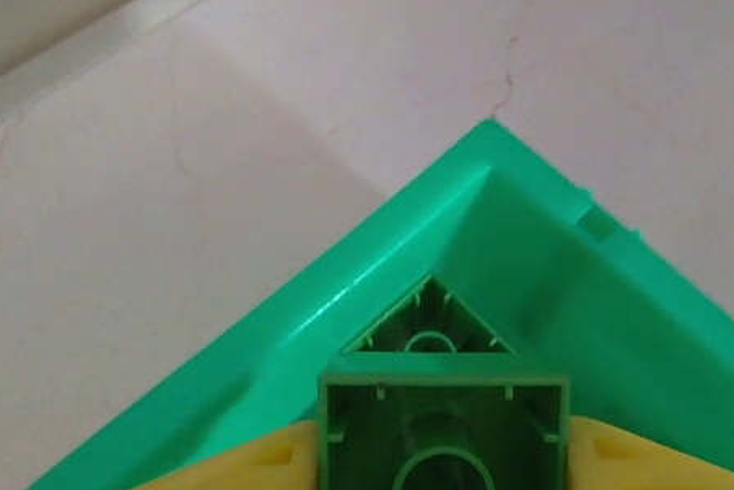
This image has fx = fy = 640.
Where is the green bin located at [563, 251] left-right relative to the gripper fingers, and how far? (in meters) Format: JSON Use signs: + is right.

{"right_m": 0.03}

Given the gripper's current pointing direction, how far ahead of the fingertips is the green bin located at [563, 251]? (in meters) Format: JSON

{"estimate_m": 0.05}

